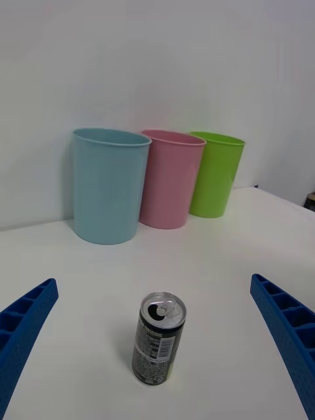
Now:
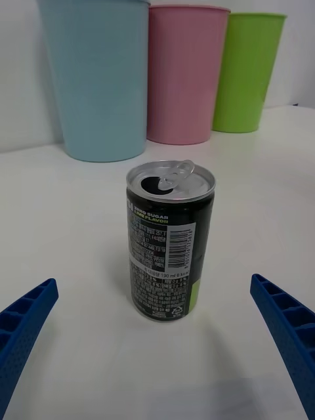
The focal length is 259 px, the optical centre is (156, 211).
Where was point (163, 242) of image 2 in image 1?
[157, 345]
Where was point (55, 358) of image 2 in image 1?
[88, 409]
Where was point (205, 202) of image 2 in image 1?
[181, 326]
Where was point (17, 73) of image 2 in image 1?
[46, 171]
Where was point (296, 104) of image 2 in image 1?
[256, 186]
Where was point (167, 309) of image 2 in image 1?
[154, 378]
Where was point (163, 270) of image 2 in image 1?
[155, 358]
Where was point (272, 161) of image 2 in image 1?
[230, 251]
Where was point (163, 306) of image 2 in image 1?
[152, 377]
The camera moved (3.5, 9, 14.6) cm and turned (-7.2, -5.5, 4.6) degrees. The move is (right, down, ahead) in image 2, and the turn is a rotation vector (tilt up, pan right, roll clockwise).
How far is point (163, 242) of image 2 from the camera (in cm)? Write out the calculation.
Match in image 1: (157, 345)
Lens distortion: small
Without the rotation = (157, 345) rotated by (7.2, 5.5, -4.6) degrees = (190, 305)
Shift in y = 305 - 242 = 63 px
Pixels from centre = 305 - 211 = 94 px
Depth = (focal length * move down - pixels from centre * move ahead) / shift = (259 * 9 - 94 * 14.6) / 63 = (2331 - 1372.4) / 63 = 958.6 / 63 = 15.2 cm
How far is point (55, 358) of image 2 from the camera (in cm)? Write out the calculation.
Match in image 1: (88, 409)
Lens distortion: small
Without the rotation = (88, 409) rotated by (7.2, 5.5, -4.6) degrees = (132, 362)
Shift in x = 132 - 55 = 77 px
Pixels from centre = 132 - 156 = -24 px
Depth = (focal length * move right - pixels from centre * move ahead) / shift = (259 * 3.5 - (-24) * 14.6) / 77 = (906.5 - (-350.4)) / 77 = 1256.9 / 77 = 16.3 cm
